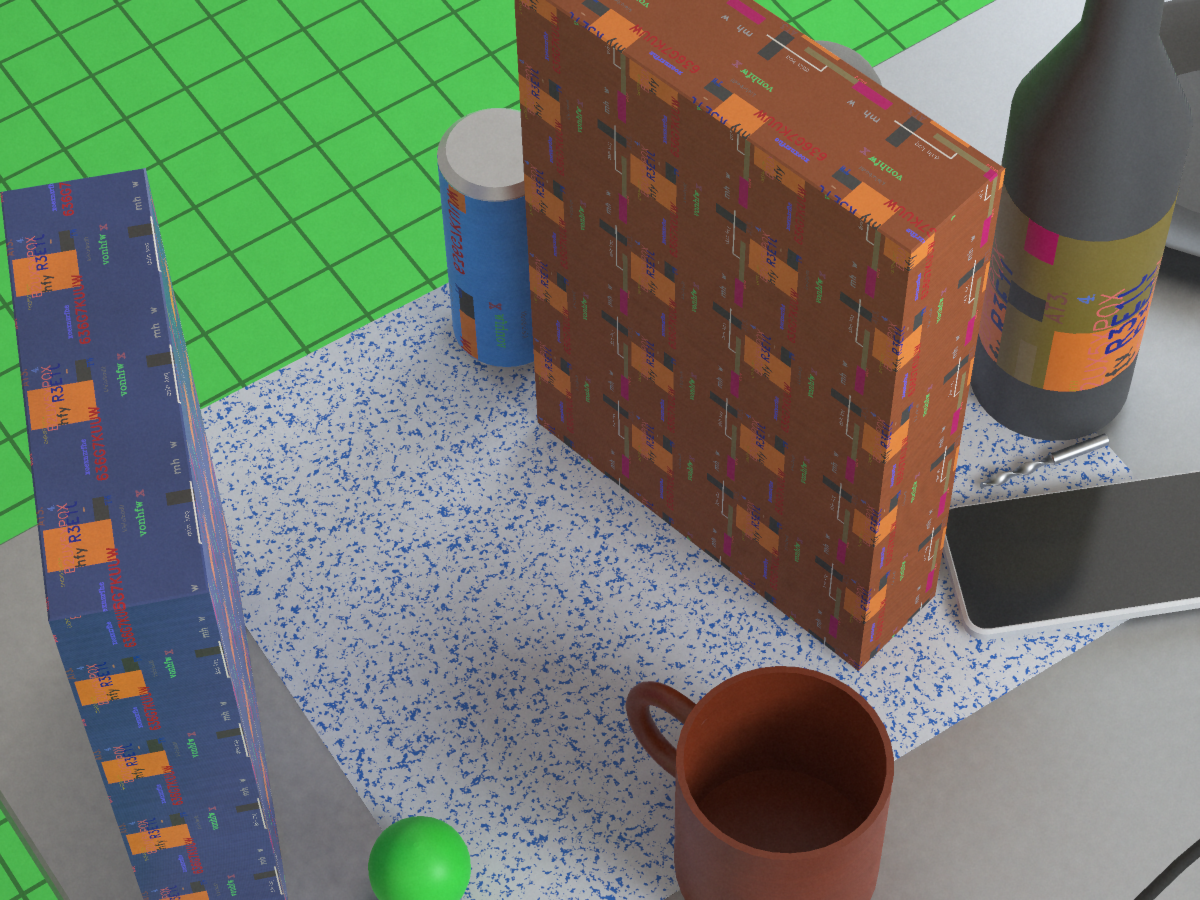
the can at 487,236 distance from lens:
126.8 cm
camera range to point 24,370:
101.1 cm
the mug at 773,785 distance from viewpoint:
122.6 cm
